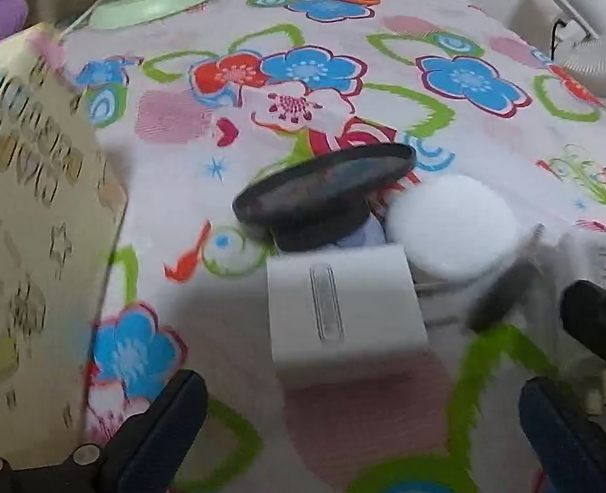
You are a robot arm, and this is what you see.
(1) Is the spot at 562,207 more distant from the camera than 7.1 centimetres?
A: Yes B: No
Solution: A: Yes
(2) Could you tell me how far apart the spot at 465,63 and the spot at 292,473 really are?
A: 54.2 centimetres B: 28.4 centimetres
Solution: B: 28.4 centimetres
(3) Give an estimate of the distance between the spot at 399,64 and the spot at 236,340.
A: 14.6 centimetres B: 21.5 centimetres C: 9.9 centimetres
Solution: B: 21.5 centimetres
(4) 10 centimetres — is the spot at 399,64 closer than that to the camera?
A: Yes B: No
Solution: B: No
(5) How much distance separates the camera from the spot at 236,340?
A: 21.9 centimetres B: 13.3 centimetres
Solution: B: 13.3 centimetres
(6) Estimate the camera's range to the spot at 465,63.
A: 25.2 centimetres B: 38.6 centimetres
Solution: A: 25.2 centimetres
